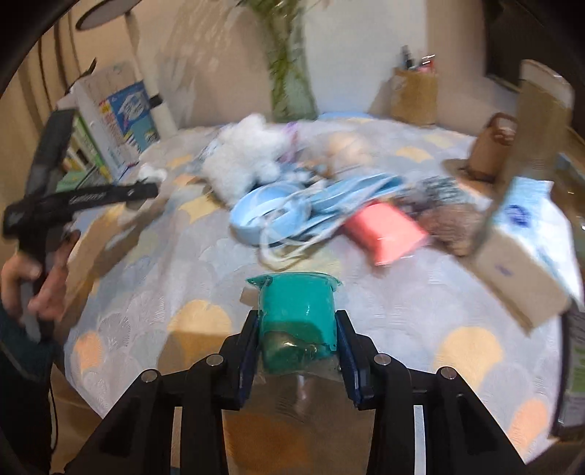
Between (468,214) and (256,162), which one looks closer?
(468,214)

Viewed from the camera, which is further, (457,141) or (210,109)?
(210,109)

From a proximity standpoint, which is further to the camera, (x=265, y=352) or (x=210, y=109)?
(x=210, y=109)

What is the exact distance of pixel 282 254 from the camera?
180mm

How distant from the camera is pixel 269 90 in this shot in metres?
0.399

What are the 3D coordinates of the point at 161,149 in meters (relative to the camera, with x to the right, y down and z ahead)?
(-0.286, -0.235, 0.380)

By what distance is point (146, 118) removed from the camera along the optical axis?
421 millimetres

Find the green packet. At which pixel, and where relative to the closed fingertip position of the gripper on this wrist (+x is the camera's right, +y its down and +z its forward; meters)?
[296,314], offset (0.000, -0.011, -0.028)

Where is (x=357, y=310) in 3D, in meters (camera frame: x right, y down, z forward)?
(0.042, 0.034, 0.142)

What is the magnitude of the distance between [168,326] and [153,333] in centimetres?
1.6

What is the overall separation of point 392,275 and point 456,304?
0.181ft

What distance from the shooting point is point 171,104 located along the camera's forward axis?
43.0 centimetres

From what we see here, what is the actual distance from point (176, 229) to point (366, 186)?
0.640ft

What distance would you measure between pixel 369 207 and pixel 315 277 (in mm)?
80

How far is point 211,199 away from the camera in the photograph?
9.59 inches

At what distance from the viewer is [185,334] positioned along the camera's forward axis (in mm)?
145

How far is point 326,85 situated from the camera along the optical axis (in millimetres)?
372

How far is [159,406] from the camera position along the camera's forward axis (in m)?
0.052
